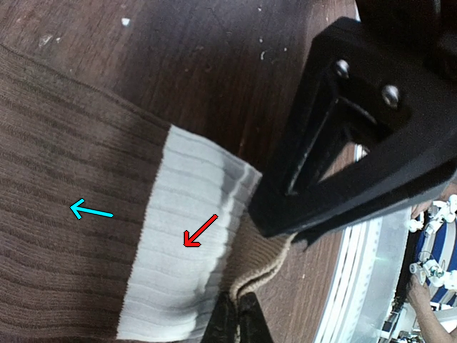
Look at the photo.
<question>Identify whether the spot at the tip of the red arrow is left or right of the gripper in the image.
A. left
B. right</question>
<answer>A.</answer>
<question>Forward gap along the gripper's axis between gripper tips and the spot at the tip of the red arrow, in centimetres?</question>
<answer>0.5cm</answer>
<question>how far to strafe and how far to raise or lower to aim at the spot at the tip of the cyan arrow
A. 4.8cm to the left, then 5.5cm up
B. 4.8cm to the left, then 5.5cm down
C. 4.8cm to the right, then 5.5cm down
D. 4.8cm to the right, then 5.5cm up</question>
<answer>A.</answer>
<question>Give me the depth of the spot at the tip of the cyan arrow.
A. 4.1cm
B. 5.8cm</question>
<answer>B.</answer>
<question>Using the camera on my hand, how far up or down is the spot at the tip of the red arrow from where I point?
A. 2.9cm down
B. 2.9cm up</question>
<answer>B.</answer>
